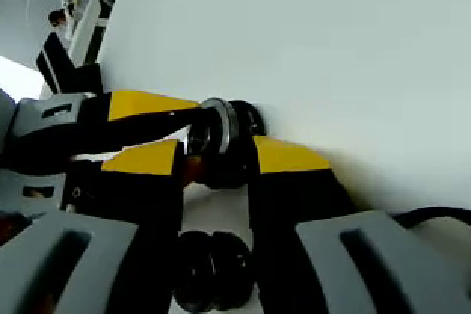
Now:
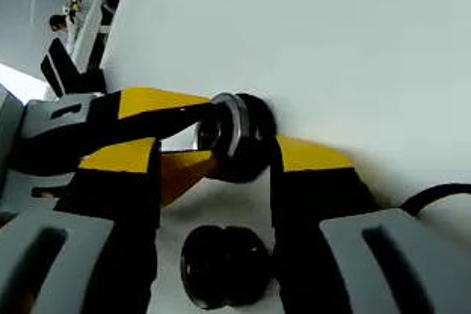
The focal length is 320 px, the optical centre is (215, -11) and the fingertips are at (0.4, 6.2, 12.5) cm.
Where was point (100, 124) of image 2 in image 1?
[90, 125]
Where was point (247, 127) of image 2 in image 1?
[236, 132]
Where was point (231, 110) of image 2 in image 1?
[221, 115]
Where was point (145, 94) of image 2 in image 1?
[135, 97]
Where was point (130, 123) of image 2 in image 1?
[120, 125]
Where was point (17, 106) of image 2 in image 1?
[8, 104]
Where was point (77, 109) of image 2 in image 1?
[68, 109]
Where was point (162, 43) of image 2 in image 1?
[156, 43]
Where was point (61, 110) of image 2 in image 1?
[52, 110]
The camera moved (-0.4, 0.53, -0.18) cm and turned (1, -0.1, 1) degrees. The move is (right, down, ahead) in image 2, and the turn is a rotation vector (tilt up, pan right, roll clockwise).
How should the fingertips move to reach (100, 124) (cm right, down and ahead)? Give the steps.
Same point in image 1: (90, 125)
Lens distortion: too large to triangulate
Depth ≈ 14.5 cm
Right of the camera ≈ -5.9 cm
Down from the camera ≈ 6.8 cm
From the fingertips = (right, down, depth) - fingertips = (-5.9, 6.8, 14.5) - (0.4, 6.2, 12.5) = (-6.3, 0.6, 2.0) cm
Between the fingers? no
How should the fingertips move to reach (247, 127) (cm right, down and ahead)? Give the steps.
Same point in image 1: (236, 132)
Lens distortion: too large to triangulate
Depth ≈ 12.3 cm
Right of the camera ≈ 1.3 cm
Down from the camera ≈ 5.7 cm
From the fingertips = (right, down, depth) - fingertips = (1.3, 5.7, 12.3) - (0.4, 6.2, 12.5) = (0.9, -0.5, -0.2) cm
Between the fingers? yes
